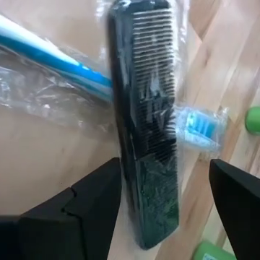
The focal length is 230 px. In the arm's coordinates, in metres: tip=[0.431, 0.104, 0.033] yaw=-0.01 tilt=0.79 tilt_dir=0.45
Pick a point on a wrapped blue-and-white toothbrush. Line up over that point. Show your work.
Wrapped blue-and-white toothbrush: pixel (23, 51)
Going straight down, the gripper lands at: (169, 172)
Error right in the image ≈ -0.060 m
Error up in the image ≈ 0.045 m
Image right, in the arm's axes = (cos(yaw), sin(yaw)) = (cos(-0.01), sin(-0.01)) = (1.000, -0.010)
Image up, in the arm's axes = (-sin(yaw), cos(yaw)) = (0.010, 1.000)
Move = error right · image right + error up · image up = -0.060 · (1.000, -0.010) + 0.045 · (0.010, 1.000) = (-0.060, 0.046) m
Goal = tip + move = (0.431, 0.104) + (-0.060, 0.046) = (0.371, 0.150) m
Length of the move = √((-0.060)² + 0.046²) = 0.076 m
Lined up before the move (within 0.02 m)? 0.076 ≥ 0.02, so no
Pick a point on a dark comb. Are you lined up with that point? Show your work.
Dark comb: pixel (146, 131)
Going straight down, the gripper lands at: (169, 172)
Error right in the image ≈ -0.019 m
Error up in the image ≈ 0.020 m
Image right, in the arm's axes = (cos(yaw), sin(yaw)) = (cos(-0.01), sin(-0.01)) = (1.000, -0.010)
Image up, in the arm's axes = (-sin(yaw), cos(yaw)) = (0.010, 1.000)
Move = error right · image right + error up · image up = -0.019 · (1.000, -0.010) + 0.020 · (0.010, 1.000) = (-0.019, 0.020) m
Goal = tip + move = (0.431, 0.104) + (-0.019, 0.020) = (0.412, 0.124) m
Length of the move = √((-0.019)² + 0.020²) = 0.028 m
Lined up (within 0.02 m)? 0.028 ≥ 0.02, so no
